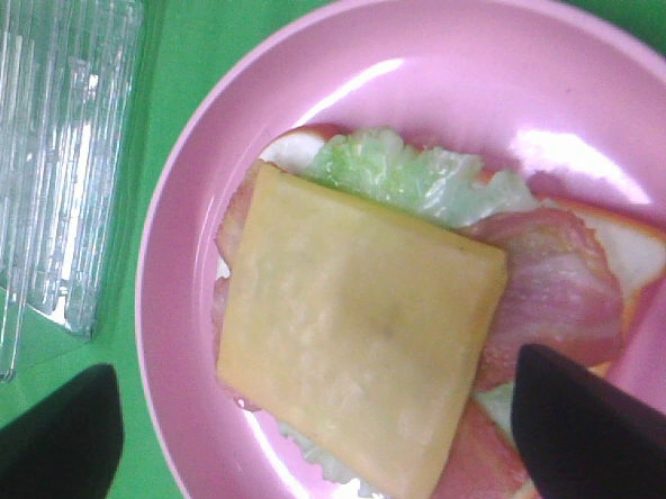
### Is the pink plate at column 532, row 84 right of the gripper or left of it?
right

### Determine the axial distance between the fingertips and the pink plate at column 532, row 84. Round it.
about 0.06 m

